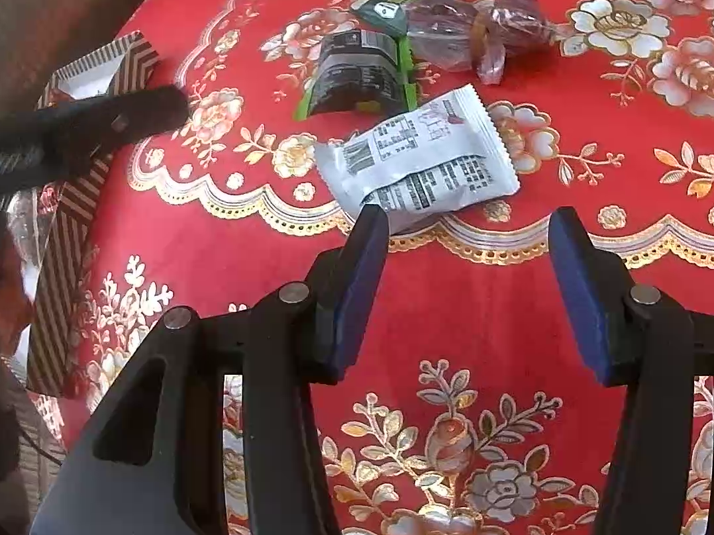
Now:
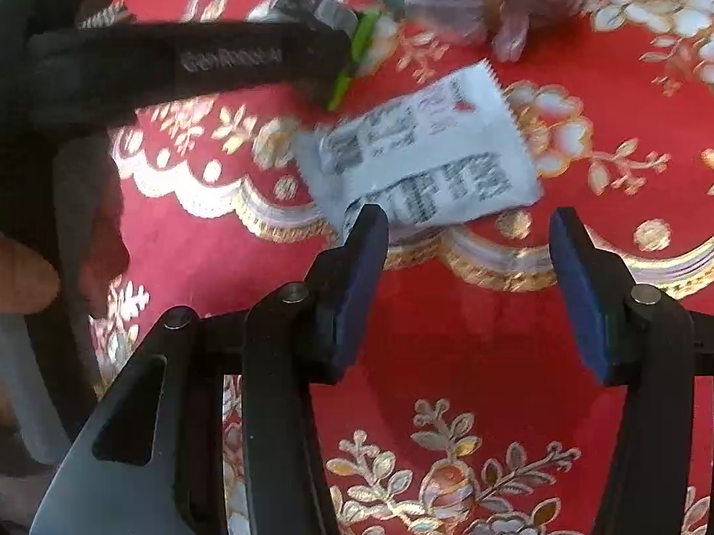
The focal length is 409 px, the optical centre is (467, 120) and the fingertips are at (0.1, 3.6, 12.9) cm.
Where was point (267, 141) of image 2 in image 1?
[286, 154]
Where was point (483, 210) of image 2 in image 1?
[472, 199]
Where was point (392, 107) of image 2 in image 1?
[396, 121]
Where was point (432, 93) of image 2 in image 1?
[429, 109]
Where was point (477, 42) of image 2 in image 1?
[465, 68]
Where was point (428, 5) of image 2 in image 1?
[424, 39]
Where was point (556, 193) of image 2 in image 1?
[531, 186]
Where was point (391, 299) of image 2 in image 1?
[397, 277]
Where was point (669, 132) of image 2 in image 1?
[624, 135]
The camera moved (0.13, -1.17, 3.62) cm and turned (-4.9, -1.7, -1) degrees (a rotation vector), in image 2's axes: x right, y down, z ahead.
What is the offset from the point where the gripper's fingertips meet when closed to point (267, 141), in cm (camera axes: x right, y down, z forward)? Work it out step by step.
In image 1: (286, 154)
Lens distortion: large, but it mostly cancels out here
With the camera's turn undone = (286, 154) rotated by (4.9, 1.7, 1) degrees = (301, 116)
Parallax in x = 301 − 267 = 34 px
Pixels from centre = 301 − 467 = -166 px
Depth = (focal length × move right − pixels from centre × move ahead) / parallax = (409 × 0.13 − (-166) × 3.62) / 34 = (53.17 − (-600.92)) / 34 = 654.09 / 34 = 19.2 cm
Right of the camera ≈ -10.2 cm
Down from the camera ≈ 1.1 cm
Offset = (right, down, depth) − fingertips = (-10.2, 1.1, 19.2) − (0.1, 3.6, 12.9) = (-10.3, -2.5, 6.3) cm
Between the fingers? no
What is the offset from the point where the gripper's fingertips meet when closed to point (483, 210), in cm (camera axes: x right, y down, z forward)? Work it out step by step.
In image 1: (472, 199)
Lens distortion: small
With the camera's turn undone = (472, 199) rotated by (4.9, 1.7, 1) degrees = (483, 163)
Parallax in y = 163 − 210 = -47 px
Pixels from centre = 163 − 120 = 43 px
Depth = (focal length × move down − pixels from centre × move ahead) / parallax = (409 × (-1.17) − 43 × 3.62) / (-47) = (-478.53 − 155.66) / (-47) = -634.19 / (-47) = 13.5 cm
Right of the camera = (x − centre x) × depth / focal length = (483 − 467) × 13.5 / 409 = 0.5 cm
Down from the camera = (y − centre y) × depth / focal length = (210 − 120) × 13.5 / 409 = 3.0 cm
Offset = (right, down, depth) − fingertips = (0.5, 3.0, 13.5) − (0.1, 3.6, 12.9) = (0.4, -0.6, 0.6) cm
Between the fingers? maybe
